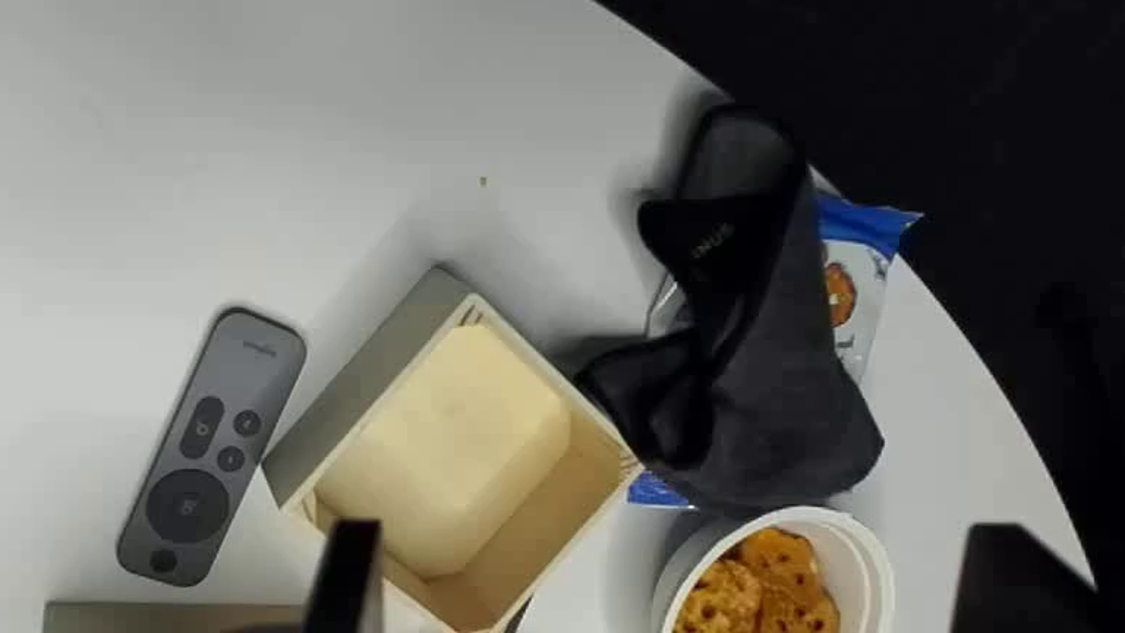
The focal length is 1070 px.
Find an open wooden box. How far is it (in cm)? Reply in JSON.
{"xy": [365, 384], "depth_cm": 50.7}
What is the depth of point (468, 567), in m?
0.590
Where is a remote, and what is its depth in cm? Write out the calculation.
Position in the image: (213, 450)
Endpoints: (153, 581), (269, 318)
Size in pixels = sqrt((269 - 153)^2 + (581 - 318)^2) = 287 px
Physical size ≈ 14.4 cm
Depth = focal length * physical size / size in pixels = 1070 * 14.4 / 287 = 53.7 cm
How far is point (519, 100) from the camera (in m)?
0.521
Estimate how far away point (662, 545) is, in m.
0.632
